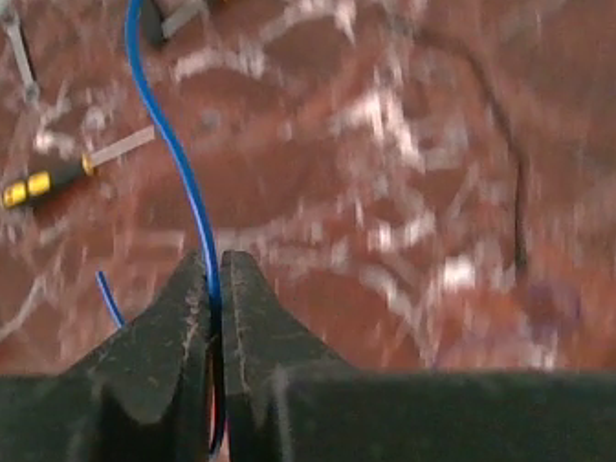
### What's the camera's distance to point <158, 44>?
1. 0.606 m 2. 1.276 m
1.

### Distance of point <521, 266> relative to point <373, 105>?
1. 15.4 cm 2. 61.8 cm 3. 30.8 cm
1.

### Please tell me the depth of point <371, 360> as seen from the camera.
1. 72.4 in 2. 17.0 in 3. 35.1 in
2.

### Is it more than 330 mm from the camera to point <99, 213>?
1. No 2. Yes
2.

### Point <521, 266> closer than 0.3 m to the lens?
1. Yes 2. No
2.

